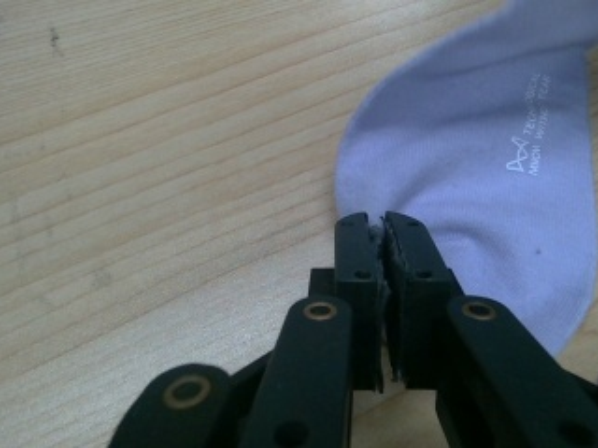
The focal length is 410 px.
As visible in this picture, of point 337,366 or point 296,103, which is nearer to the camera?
point 337,366

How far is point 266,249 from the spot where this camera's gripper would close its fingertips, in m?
0.030

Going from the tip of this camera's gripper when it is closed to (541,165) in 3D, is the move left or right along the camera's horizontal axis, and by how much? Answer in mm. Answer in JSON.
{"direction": "right", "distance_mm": 47}

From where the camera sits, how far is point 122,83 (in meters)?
0.150

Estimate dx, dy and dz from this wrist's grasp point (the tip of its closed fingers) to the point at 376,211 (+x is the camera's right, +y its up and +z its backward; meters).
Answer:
(0.000, 0.011, 0.012)

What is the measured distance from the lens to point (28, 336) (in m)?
0.116

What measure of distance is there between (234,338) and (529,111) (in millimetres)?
108

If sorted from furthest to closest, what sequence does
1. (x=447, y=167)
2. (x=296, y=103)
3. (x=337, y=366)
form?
(x=296, y=103)
(x=447, y=167)
(x=337, y=366)

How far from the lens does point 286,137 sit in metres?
0.136

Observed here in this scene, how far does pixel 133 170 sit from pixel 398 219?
8.8 cm

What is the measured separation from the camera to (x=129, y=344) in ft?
0.371

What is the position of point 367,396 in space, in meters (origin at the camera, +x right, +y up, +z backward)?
(0.018, -0.044, -0.103)

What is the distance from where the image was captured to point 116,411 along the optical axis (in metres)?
0.107

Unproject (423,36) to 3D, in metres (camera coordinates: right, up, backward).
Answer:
(0.048, 0.072, -0.150)

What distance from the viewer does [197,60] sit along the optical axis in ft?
0.500

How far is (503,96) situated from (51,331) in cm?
14.5

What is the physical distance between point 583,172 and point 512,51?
0.043 m

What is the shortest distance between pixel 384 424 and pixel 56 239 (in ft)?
0.352

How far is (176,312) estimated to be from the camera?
115mm

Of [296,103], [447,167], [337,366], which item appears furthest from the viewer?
[296,103]

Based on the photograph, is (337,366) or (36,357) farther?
(36,357)

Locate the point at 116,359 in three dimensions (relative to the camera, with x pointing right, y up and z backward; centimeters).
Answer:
(-4.8, -3.6, -11.2)

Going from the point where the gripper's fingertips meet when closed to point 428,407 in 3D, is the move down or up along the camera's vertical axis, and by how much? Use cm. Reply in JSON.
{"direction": "down", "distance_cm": 3.9}

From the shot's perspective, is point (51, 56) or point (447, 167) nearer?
point (447, 167)

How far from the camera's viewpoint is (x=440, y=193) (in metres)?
0.103

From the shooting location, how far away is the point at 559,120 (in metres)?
0.115

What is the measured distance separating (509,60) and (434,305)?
0.090 m
